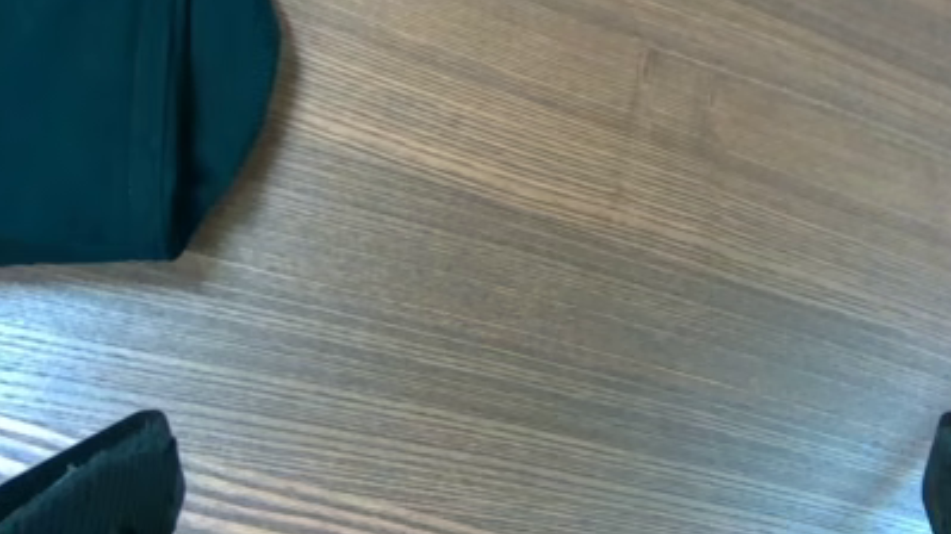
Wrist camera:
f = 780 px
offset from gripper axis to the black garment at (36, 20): 16.2 centimetres to the left and 1.1 centimetres up.
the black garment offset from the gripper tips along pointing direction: 16.4 centimetres.
